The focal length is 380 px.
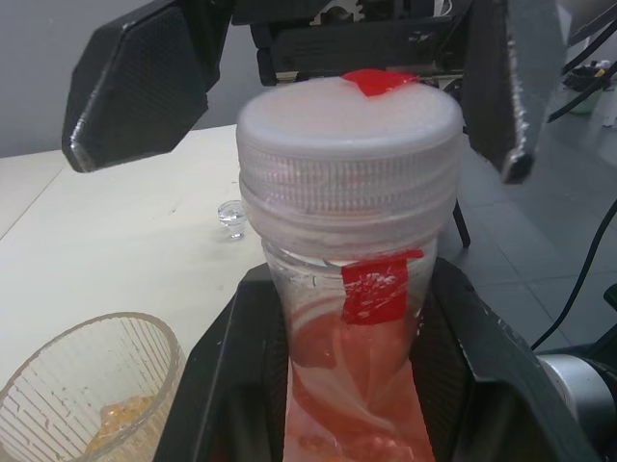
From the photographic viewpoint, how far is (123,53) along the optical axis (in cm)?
6.7

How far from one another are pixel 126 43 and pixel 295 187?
4.3cm

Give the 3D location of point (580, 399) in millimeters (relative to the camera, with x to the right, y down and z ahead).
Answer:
(224, 138, 315)

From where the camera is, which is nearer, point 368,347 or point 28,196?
point 368,347

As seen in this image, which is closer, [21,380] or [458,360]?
[458,360]

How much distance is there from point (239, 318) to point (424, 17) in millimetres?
93

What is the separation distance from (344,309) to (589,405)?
0.36m

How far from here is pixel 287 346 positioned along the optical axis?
0.249 ft

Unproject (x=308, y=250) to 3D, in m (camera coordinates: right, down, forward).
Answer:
(0.000, 0.003, 0.057)

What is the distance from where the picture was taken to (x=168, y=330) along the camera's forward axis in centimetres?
17.6

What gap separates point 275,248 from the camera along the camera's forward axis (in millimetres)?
62

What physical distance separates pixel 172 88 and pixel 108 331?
14.2cm

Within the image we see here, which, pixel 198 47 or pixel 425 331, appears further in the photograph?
pixel 198 47

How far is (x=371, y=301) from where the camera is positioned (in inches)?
2.37

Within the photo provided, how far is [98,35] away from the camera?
0.07 m

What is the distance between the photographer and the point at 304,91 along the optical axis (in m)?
0.07

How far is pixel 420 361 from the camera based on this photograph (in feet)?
0.24

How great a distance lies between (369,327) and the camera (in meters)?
0.06

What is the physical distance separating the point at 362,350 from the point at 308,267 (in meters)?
0.02

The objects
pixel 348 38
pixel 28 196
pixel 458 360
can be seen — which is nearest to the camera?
pixel 458 360

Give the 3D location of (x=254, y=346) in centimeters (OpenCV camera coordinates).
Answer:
(-0.9, 1.8, 6.1)

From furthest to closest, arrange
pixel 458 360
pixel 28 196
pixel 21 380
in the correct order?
pixel 28 196 > pixel 21 380 > pixel 458 360

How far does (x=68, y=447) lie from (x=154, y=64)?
16.5 cm
